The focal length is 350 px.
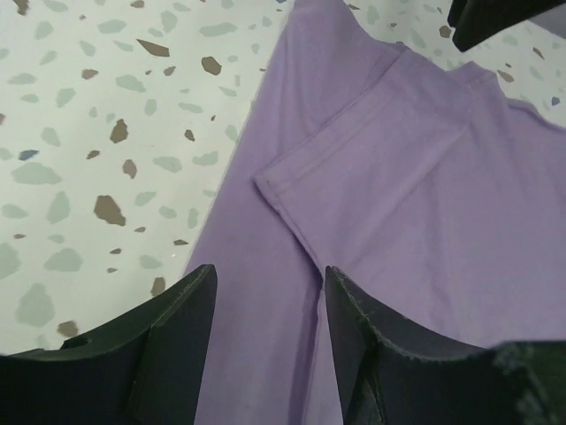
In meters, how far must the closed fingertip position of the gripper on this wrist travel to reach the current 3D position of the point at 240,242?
0.091

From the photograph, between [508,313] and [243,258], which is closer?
[243,258]

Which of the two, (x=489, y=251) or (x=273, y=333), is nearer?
(x=273, y=333)

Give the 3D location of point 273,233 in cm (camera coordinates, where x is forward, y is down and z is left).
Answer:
(24.3, 1.3, 1.1)

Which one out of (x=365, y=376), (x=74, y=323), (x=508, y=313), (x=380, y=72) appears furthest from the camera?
(x=380, y=72)

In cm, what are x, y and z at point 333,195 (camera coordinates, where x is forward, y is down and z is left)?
(26.3, -1.5, -3.4)

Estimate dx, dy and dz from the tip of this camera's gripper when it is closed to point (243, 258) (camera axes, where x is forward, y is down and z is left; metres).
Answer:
(0.084, 0.005, 0.022)

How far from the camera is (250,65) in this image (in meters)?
0.286

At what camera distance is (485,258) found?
28.1 cm

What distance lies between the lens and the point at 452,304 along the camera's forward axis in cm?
26.0

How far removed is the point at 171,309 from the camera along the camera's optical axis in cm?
9.3

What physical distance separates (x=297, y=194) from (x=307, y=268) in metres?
0.055

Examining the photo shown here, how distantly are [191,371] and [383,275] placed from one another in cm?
17.7

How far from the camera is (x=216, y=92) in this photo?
0.270 m

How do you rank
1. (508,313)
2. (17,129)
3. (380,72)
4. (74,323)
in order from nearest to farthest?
(74,323) → (17,129) → (508,313) → (380,72)

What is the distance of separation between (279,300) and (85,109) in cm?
18.9

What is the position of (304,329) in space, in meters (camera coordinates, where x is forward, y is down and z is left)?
(0.227, 0.075, -0.011)

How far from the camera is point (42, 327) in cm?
19.2

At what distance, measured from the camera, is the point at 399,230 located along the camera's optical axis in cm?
26.9

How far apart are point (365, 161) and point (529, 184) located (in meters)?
0.167

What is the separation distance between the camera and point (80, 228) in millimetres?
214

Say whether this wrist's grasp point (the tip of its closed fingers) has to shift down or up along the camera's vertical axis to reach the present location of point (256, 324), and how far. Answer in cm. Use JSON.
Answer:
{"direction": "down", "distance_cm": 4.6}

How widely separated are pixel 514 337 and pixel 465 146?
166 millimetres

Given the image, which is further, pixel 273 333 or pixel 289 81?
pixel 289 81

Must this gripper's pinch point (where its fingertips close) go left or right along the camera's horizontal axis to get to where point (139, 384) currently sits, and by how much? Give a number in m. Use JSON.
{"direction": "left", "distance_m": 0.022}

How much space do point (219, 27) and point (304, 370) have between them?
278 millimetres

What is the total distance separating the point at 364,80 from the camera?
0.997 ft
